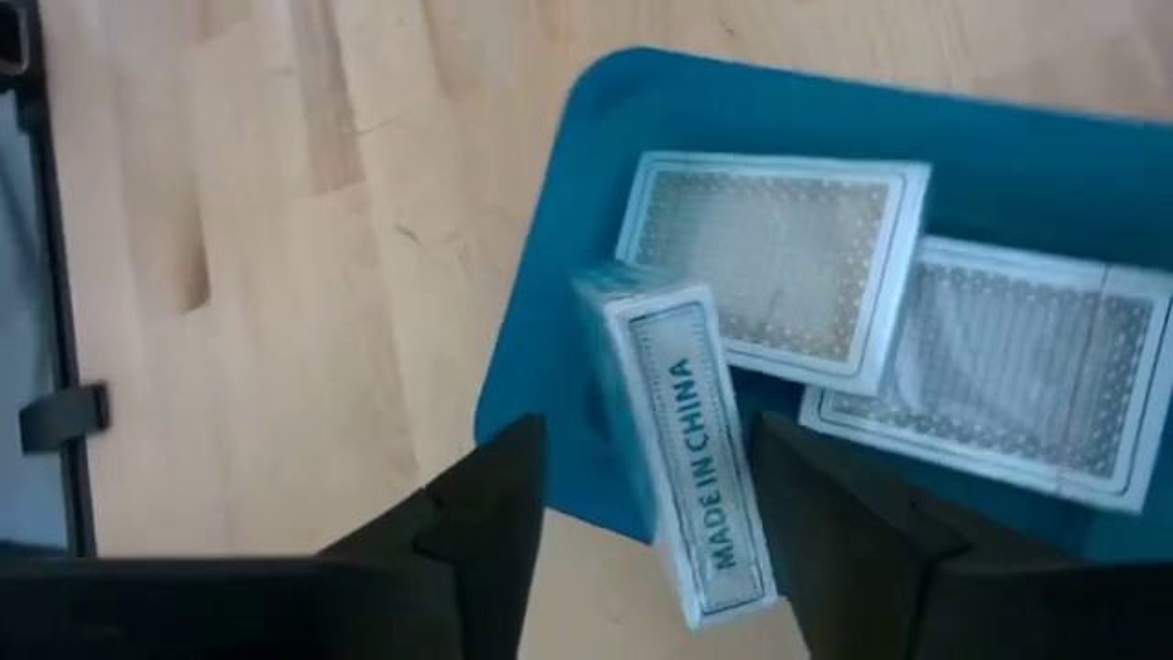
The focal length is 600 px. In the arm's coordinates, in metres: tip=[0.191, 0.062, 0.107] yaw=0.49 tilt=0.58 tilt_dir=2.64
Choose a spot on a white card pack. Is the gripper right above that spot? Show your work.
White card pack: at (677, 431)
Where the gripper would land: (646, 434)
Error right in the image ≈ 0.005 m
Error up in the image ≈ 0.001 m
Image right, in the arm's axes = (cos(yaw), sin(yaw)) = (cos(0.49), sin(0.49)) = (0.882, 0.471)
Image up, in the arm's axes = (-sin(yaw), cos(yaw)) = (-0.471, 0.882)
Move = error right * image right + error up * image up = 0.005 * (0.882, 0.471) + 0.001 * (-0.471, 0.882) = (0.004, 0.003) m
Goal = tip + move = (0.191, 0.062) + (0.004, 0.003) = (0.195, 0.065) m
Distance to move = sqrt(0.004^2 + 0.003^2) = 0.005 m
Lined up (within 0.02 m)? 0.005 < 0.02, so yes
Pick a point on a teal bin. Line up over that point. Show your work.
Teal bin: at (548, 367)
Where the gripper would land: (646, 434)
Error right in the image ≈ -0.042 m
Error up in the image ≈ 0.017 m
Image right, in the arm's axes = (cos(yaw), sin(yaw)) = (cos(0.49), sin(0.49)) = (0.882, 0.471)
Image up, in the arm's axes = (-sin(yaw), cos(yaw)) = (-0.471, 0.882)
Move = error right * image right + error up * image up = -0.042 * (0.882, 0.471) + 0.017 * (-0.471, 0.882) = (-0.045, -0.005) m
Goal = tip + move = (0.191, 0.062) + (-0.045, -0.005) = (0.146, 0.057) m
Distance to move = sqrt((-0.045)^2 + (-0.005)^2) = 0.045 m
Lined up before moving (within 0.02 m)? 0.045 >= 0.02, so no
